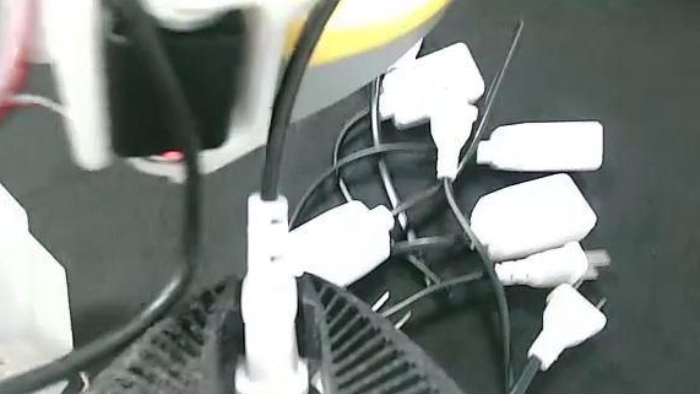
From where this photo was taken, how far away is the white plug (m)? Format: JSON

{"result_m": 0.116}

Set the gripper width for one of the sockets: how wide is it (m)? Format: JSON

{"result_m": 0.034}

I'd like the distance from the camera to the sockets. Measure in m. Format: JSON

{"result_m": 0.259}

How long does one of the sockets measure from end to end (m)? Format: JSON

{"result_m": 0.054}

